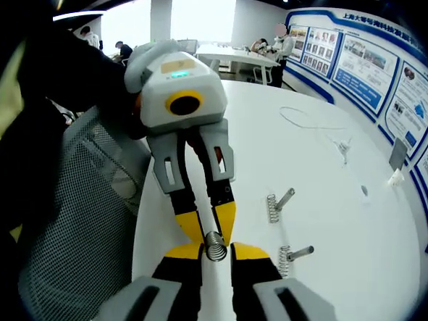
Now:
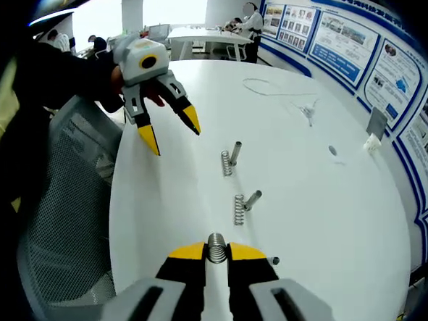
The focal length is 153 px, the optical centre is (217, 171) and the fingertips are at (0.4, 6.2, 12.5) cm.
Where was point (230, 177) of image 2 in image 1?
[276, 225]
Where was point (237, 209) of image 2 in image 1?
[282, 261]
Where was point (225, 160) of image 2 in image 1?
[270, 204]
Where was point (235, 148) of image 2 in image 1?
[285, 195]
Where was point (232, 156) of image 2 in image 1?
[279, 201]
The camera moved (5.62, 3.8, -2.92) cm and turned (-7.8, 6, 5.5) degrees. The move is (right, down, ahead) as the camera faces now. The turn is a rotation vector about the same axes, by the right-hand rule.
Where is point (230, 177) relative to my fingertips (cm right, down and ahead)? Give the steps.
Same point in image 1: (276, 225)
Lens distortion: too large to triangulate
Depth ~ 28.6 cm
Right of the camera = (x - centre x) * depth / focal length = (230 - 217) * 28.6 / 153 = 2.4 cm
Down from the camera = (y - centre y) * depth / focal length = (177 - 171) * 28.6 / 153 = 1.1 cm
From the fingertips = (right, down, depth) - fingertips = (2.4, 1.1, 28.6) - (0.4, 6.2, 12.5) = (2.0, -5.1, 16.1) cm
Between the fingers? no
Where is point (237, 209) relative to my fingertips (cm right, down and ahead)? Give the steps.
Same point in image 1: (282, 261)
Lens distortion: too large to triangulate
Depth ~ 25.2 cm
Right of the camera = (x - centre x) * depth / focal length = (237 - 217) * 25.2 / 153 = 3.3 cm
Down from the camera = (y - centre y) * depth / focal length = (209 - 171) * 25.2 / 153 = 6.3 cm
From the fingertips = (right, down, depth) - fingertips = (3.3, 6.3, 25.2) - (0.4, 6.2, 12.5) = (2.9, 0.1, 12.7) cm
Between the fingers? no
